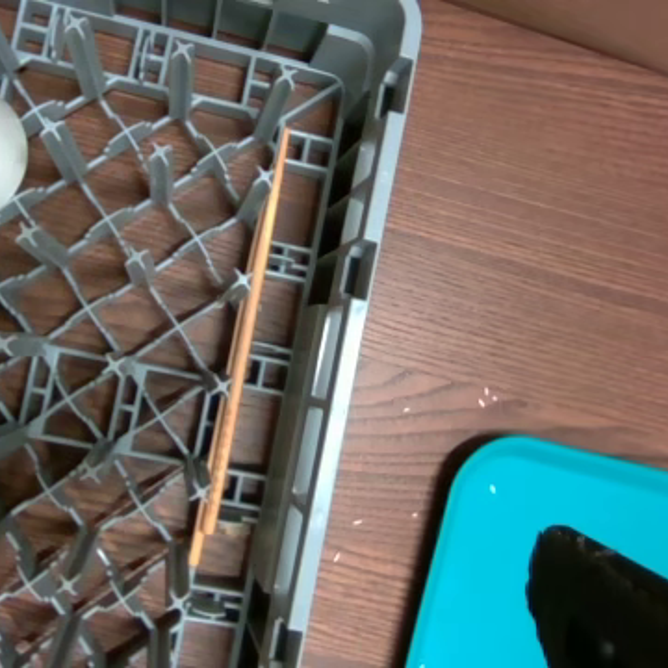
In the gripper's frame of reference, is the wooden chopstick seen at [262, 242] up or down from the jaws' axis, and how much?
28 millimetres down

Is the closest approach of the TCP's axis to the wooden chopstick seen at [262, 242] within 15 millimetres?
no

